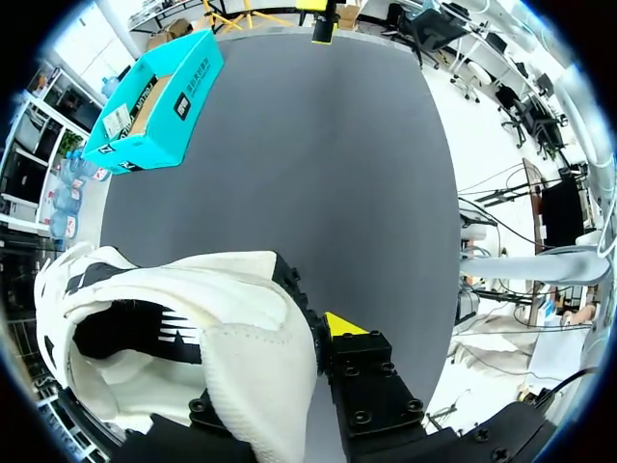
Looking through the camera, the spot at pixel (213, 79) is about 412 mm away.
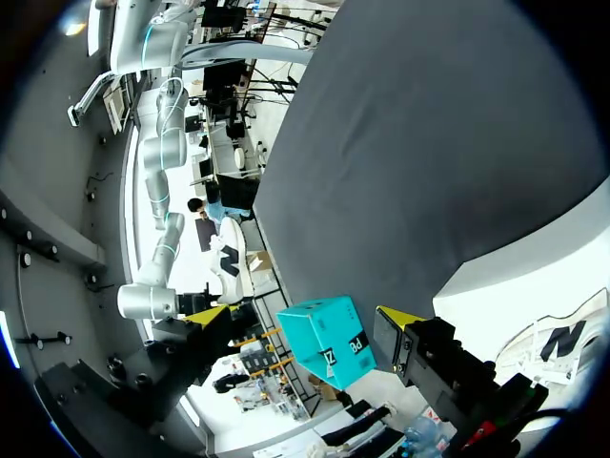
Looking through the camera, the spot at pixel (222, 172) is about 3558 mm away.
